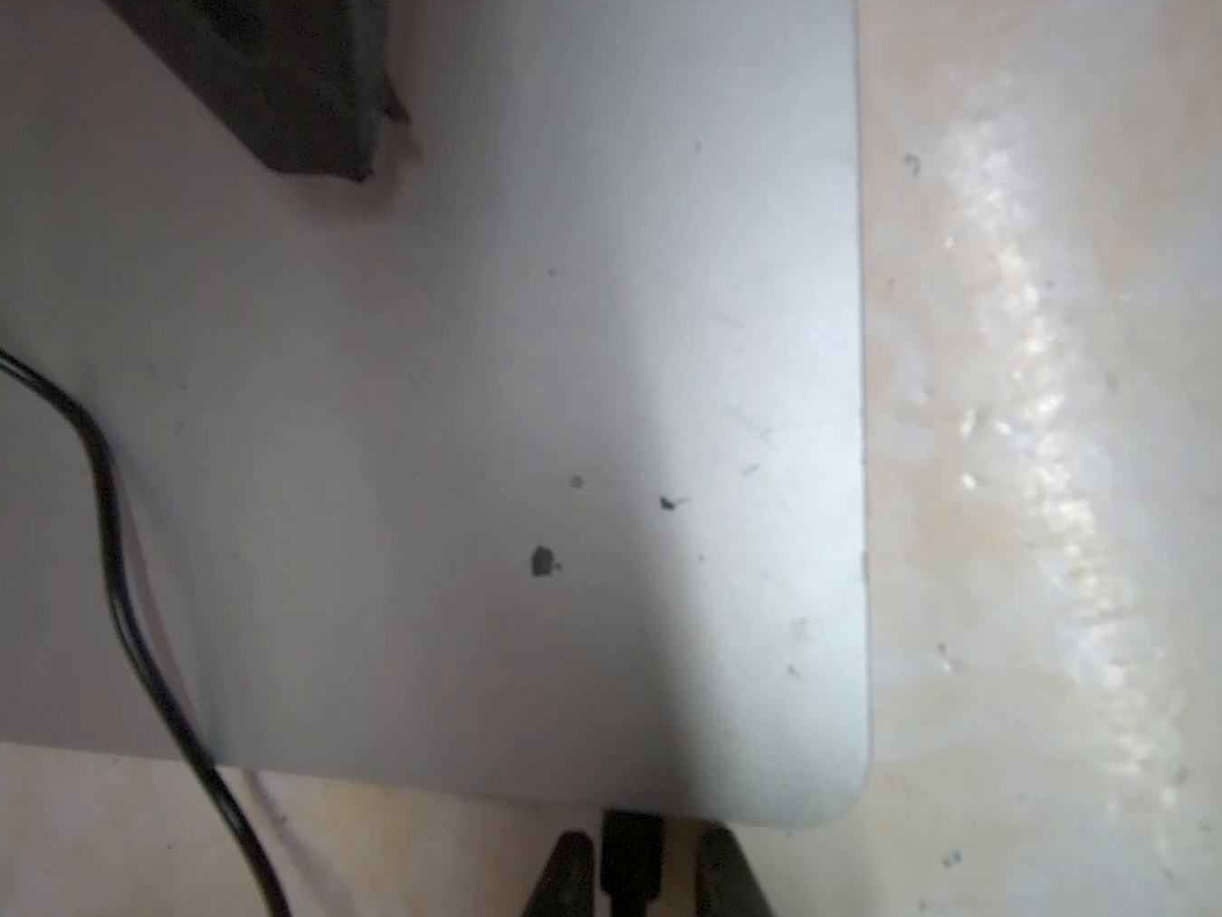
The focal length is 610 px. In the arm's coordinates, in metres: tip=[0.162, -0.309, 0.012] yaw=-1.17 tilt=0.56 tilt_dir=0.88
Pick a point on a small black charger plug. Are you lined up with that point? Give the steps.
Small black charger plug: pixel (633, 860)
Where the gripper would land: (637, 860)
Offset right in the picture ≈ 0.000 m
Offset up in the picture ≈ 0.001 m
Picture right, in the arm's axes = (cos(yaw), sin(yaw)) = (cos(-1.17), sin(-1.17)) = (0.390, -0.921)
Picture up, in the arm's axes = (-sin(yaw), cos(yaw)) = (0.921, 0.390)
Move = offset right × picture right + offset up × picture up = 0.000 × (0.390, -0.921) + 0.001 × (0.921, 0.390) = (0.001, 0.000) m
Goal = tip + move = (0.162, -0.309) + (0.001, 0.000) = (0.163, -0.309) m
Length of the move = √(0.001² + 0.000²) = 0.001 m
Lined up (within 0.02 m)? 0.001 < 0.02, so yes
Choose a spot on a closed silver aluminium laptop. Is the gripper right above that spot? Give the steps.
Closed silver aluminium laptop: pixel (373, 451)
Where the gripper would land: (637, 860)
Offset right in the picture ≈ -0.038 m
Offset up in the picture ≈ 0.061 m
Picture right, in the arm's axes = (cos(yaw), sin(yaw)) = (cos(-1.17), sin(-1.17)) = (0.390, -0.921)
Picture up, in the arm's axes = (-sin(yaw), cos(yaw)) = (0.921, 0.390)
Move = offset right × picture right + offset up × picture up = -0.038 × (0.390, -0.921) + 0.061 × (0.921, 0.390) = (0.041, 0.059) m
Goal = tip + move = (0.162, -0.309) + (0.041, 0.059) = (0.203, -0.250) m
Length of the move = √(0.041² + 0.059²) = 0.072 m
Lined up (within 0.02 m)? 0.072 ≥ 0.02, so no
